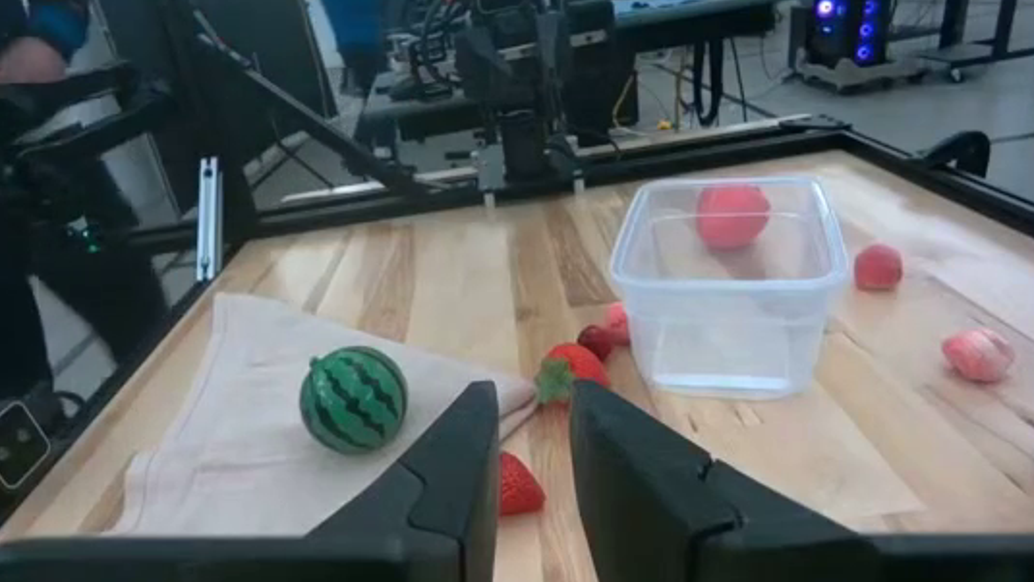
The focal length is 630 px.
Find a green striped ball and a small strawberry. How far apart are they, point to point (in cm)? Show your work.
Green striped ball: pixel (352, 391), depth ≈ 35.0 cm
Small strawberry: pixel (520, 488), depth ≈ 31.2 cm
Offset across the image ≈ 10.0 cm
Depth offset = 35.0 - 31.2 = 3.8 cm
Straight-line distance = √(offset across the image² + depth offset²) = √(10.0² + 3.8²) = 10.7 cm
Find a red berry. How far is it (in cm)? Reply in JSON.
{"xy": [594, 337], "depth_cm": 42.6}
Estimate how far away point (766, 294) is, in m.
0.317
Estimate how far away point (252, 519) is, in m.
0.335
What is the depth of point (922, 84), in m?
3.929
